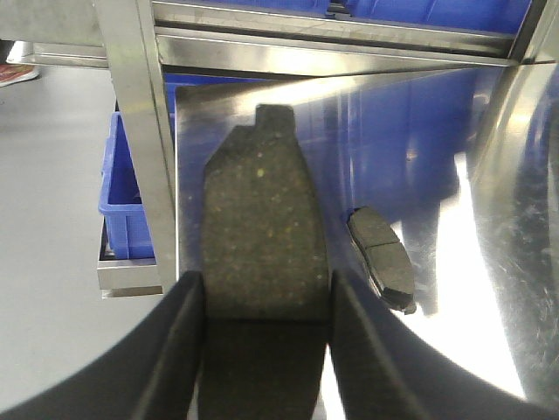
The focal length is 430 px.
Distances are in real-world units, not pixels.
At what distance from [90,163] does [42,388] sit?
0.896 m

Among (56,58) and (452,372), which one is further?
(56,58)

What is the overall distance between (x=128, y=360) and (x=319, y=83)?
0.581m

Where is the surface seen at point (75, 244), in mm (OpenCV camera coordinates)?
(-602, 167, 1371)

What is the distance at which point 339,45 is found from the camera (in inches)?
24.85

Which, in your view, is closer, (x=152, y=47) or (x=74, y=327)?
(x=152, y=47)

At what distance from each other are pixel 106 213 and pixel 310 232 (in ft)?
2.525

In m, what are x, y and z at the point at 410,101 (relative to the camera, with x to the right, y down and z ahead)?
(0.194, -0.122, 0.586)

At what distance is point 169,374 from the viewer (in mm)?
77

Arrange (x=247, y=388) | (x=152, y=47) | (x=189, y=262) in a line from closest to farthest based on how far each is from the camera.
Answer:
(x=247, y=388)
(x=189, y=262)
(x=152, y=47)

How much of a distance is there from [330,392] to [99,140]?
1720mm

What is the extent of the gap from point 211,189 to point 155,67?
49.7 centimetres

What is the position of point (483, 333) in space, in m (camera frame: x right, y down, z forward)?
(0.164, 0.108, 0.330)

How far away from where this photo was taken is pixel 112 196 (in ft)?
2.809

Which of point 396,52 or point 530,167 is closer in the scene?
point 530,167

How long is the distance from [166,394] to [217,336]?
0.117ft

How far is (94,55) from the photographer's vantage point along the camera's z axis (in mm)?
597

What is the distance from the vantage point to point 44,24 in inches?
21.48

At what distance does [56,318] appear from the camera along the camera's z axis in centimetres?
117.4

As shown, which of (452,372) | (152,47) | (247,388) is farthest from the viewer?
(152,47)

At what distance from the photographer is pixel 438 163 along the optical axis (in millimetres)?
485

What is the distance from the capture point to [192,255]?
369 mm

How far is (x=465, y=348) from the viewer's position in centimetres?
32.2
